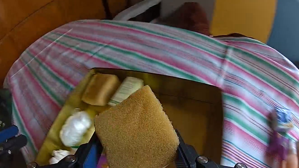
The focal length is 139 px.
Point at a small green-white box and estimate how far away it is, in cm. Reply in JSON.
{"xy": [127, 89], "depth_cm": 25.2}
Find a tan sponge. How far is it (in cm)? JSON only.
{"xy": [101, 88], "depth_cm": 26.1}
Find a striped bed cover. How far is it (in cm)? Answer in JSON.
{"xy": [159, 43], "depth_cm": 38.8}
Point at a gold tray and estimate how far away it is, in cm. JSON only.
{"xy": [200, 93], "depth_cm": 23.9}
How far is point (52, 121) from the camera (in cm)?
28.1
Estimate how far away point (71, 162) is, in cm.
6.9
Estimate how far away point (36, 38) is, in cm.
66.2
